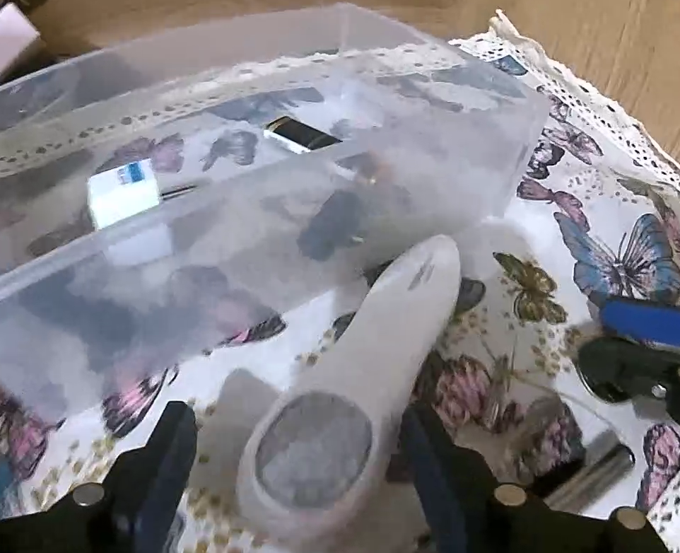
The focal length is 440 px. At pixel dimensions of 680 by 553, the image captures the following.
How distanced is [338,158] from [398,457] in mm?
101

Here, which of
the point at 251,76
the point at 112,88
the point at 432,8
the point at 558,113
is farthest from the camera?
the point at 432,8

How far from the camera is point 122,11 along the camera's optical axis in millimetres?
265

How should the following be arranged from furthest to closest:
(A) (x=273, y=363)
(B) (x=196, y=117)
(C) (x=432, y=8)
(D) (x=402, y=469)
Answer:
(C) (x=432, y=8), (B) (x=196, y=117), (A) (x=273, y=363), (D) (x=402, y=469)

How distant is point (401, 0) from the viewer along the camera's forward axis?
15.79 inches

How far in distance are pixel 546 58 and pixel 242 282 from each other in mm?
377

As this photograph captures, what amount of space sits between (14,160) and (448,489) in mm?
270

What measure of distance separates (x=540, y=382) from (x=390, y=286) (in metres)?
0.078

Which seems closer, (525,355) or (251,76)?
(525,355)

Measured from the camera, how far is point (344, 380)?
0.403ft

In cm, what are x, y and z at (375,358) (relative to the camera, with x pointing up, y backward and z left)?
(-2.5, -13.3, -1.1)

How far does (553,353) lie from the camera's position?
17.8 cm

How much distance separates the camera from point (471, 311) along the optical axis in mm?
187

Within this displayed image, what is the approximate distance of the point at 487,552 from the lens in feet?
0.205

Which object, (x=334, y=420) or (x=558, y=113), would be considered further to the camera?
(x=558, y=113)

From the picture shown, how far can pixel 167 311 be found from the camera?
5.08 inches

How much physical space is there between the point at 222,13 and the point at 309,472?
36.2 centimetres

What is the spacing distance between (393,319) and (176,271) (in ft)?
0.245

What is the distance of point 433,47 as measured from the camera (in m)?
0.220

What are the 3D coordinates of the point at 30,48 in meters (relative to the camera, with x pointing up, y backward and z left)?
(0.148, -0.193, 0.187)

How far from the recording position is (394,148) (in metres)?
0.142

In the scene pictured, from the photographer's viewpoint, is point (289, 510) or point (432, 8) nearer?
point (289, 510)

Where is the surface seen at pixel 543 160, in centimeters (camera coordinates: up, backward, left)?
(8.6, -29.0, -15.1)
